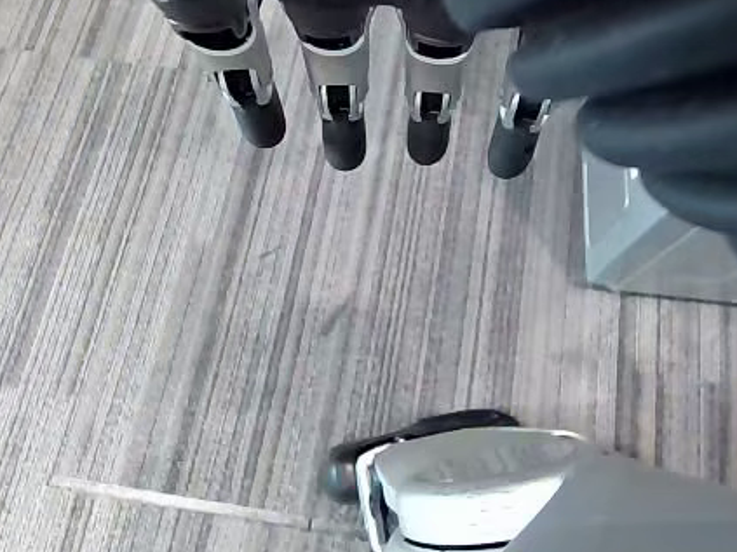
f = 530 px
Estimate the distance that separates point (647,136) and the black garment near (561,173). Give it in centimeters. I don't see a black garment.
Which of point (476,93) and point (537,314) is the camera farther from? point (476,93)
